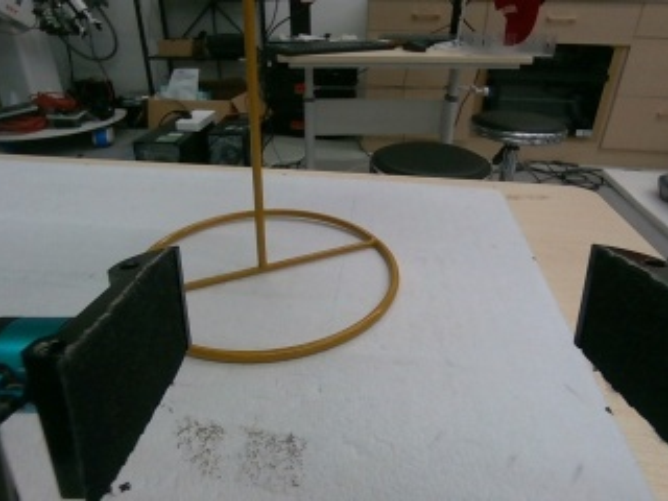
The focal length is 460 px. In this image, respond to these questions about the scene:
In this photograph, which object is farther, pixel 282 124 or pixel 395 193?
pixel 282 124

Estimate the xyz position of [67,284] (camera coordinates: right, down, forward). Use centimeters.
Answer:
(-15.8, 2.1, 26.8)

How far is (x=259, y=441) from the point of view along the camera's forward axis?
175 mm

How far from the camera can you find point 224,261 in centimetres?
29.5

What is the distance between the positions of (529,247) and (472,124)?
4.552 ft

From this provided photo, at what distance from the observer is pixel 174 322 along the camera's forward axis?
0.092 m

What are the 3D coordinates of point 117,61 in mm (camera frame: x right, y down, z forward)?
(-1450, -1269, 3025)

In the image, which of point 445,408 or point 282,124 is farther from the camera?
point 282,124

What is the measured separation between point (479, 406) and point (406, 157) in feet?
3.509

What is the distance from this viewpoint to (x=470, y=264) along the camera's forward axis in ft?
0.967

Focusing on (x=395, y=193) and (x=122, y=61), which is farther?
(x=122, y=61)

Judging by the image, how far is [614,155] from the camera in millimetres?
2471

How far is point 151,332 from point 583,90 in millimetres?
2857

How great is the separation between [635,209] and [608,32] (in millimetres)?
917

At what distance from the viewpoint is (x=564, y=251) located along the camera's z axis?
0.337m

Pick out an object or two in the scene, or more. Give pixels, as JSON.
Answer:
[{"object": "wire stand", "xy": [261, 264]}]

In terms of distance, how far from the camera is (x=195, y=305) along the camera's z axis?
252 millimetres

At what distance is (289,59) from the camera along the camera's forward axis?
1349mm
